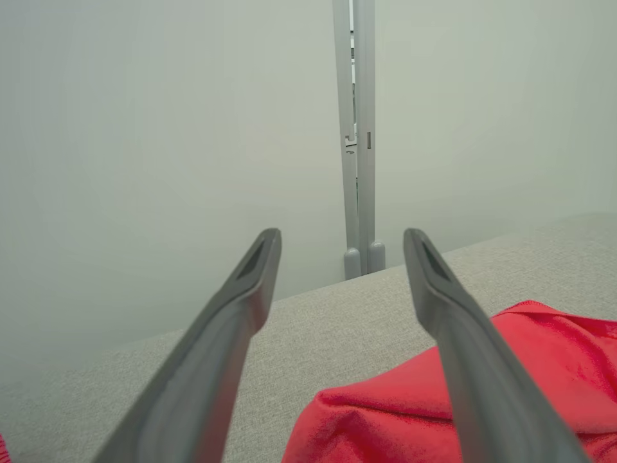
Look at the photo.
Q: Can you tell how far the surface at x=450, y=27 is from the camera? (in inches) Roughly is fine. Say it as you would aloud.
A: Twenty-two inches.
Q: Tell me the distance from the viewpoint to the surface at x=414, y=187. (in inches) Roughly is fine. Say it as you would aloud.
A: Twenty-seven inches.
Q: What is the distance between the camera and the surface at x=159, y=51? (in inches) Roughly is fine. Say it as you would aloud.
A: Nineteen inches.
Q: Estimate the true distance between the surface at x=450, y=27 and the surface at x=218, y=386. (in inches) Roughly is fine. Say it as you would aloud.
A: Twenty-eight inches.
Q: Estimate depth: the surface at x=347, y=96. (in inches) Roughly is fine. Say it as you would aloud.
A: Twenty-three inches.
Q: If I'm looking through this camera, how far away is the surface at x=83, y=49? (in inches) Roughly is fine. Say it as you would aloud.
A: Eighteen inches.
